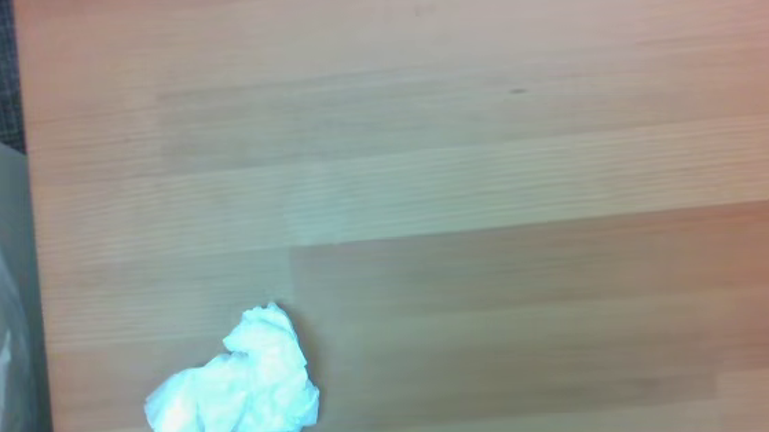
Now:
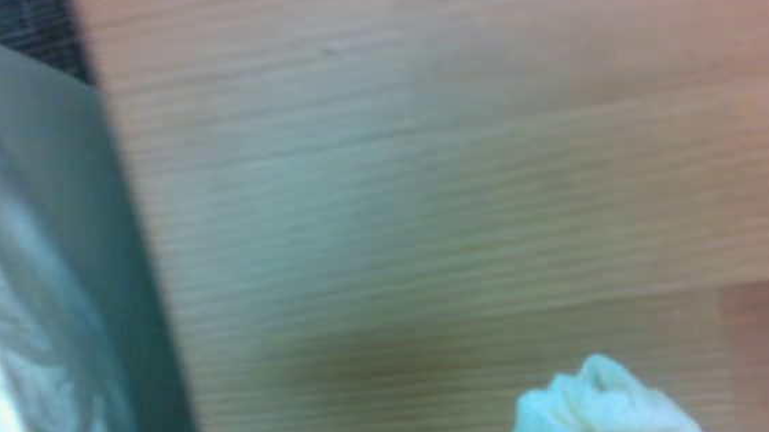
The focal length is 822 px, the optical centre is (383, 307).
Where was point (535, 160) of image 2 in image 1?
[201, 218]
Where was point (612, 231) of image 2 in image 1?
[235, 251]
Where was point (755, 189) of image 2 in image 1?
[296, 236]
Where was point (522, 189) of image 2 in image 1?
[195, 230]
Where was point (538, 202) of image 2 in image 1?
[202, 236]
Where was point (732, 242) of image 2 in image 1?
[287, 259]
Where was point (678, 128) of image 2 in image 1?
[262, 208]
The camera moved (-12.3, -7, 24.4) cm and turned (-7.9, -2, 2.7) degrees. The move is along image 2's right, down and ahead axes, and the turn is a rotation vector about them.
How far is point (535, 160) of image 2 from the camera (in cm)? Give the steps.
Same point in image 1: (201, 218)
Lens distortion: small
With the camera's turn undone = (201, 218) rotated by (7.9, 2, -2.7) degrees = (220, 110)
Shift in x = 220 - 535 = -315 px
Pixels from centre = 220 - 383 = -163 px
Depth = (focal length · move right - pixels from centre · move ahead) / shift = (822 · (-12.3) - (-163) · 24.4) / (-315) = (-10110.6 - (-3977.2)) / (-315) = -6133.4 / (-315) = 19.5 cm
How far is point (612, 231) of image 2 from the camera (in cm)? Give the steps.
Same point in image 1: (235, 251)
Lens distortion: small
With the camera's turn undone = (235, 251) rotated by (7.9, 2, -2.7) degrees = (257, 143)
Shift in x = 257 - 612 = -355 px
Pixels from centre = 257 - 383 = -126 px
Depth = (focal length · move right - pixels from centre · move ahead) / shift = (822 · (-12.3) - (-126) · 24.4) / (-355) = (-10110.6 - (-3074.4)) / (-355) = -7036.2 / (-355) = 19.8 cm
